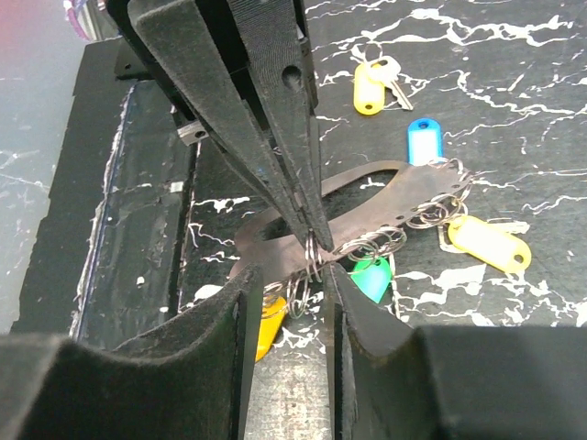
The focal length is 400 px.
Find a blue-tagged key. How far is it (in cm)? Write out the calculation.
Pixel: (426, 137)
Edges: (408, 142), (441, 141)
Size in pixels = √((441 - 408)² + (142 - 141)²) = 33 px
Real size ≈ 2.1 cm
Distance = focal length × real size / size in pixels = 400 × 2.1 / 33 = 25.5 cm
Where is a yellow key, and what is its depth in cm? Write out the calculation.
Pixel: (369, 89)
Edges: (354, 89), (384, 89)
Size in pixels = 384 - 354 = 30 px
Real size ≈ 2.2 cm
Distance = focal length × real size / size in pixels = 400 × 2.2 / 30 = 29.3 cm
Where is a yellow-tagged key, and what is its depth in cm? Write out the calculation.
Pixel: (477, 237)
Edges: (481, 259), (497, 227)
Size in pixels = √((497 - 481)² + (259 - 227)²) = 36 px
Real size ≈ 2.2 cm
Distance = focal length × real size / size in pixels = 400 × 2.2 / 36 = 24.4 cm
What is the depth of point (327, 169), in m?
0.281
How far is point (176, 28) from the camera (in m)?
0.131
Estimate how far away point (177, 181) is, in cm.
30.5
